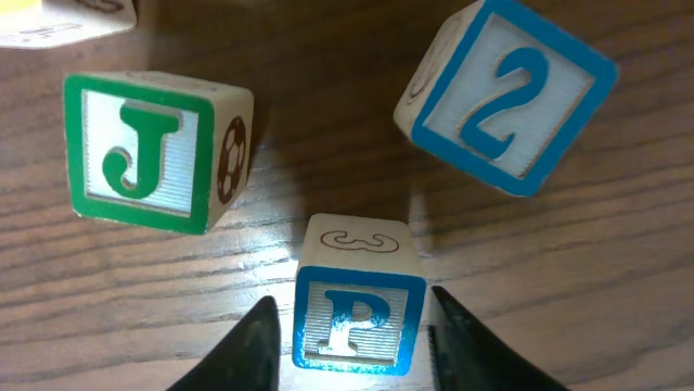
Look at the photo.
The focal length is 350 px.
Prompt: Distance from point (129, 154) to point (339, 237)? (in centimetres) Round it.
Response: about 5 centimetres

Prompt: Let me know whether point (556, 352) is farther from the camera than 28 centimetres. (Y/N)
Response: N

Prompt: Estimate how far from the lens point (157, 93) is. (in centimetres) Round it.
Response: about 7 centimetres

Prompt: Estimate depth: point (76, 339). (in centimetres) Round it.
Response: about 12 centimetres

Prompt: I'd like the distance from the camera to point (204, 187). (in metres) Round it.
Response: about 0.07 metres

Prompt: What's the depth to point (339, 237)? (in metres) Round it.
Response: about 0.09 metres

